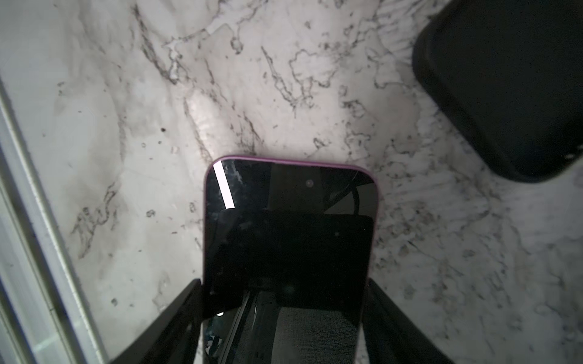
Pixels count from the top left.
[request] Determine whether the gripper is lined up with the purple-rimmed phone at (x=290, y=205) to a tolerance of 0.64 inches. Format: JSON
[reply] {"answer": false}
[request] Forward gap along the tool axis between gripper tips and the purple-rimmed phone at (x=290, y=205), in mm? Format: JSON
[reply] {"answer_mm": 10}
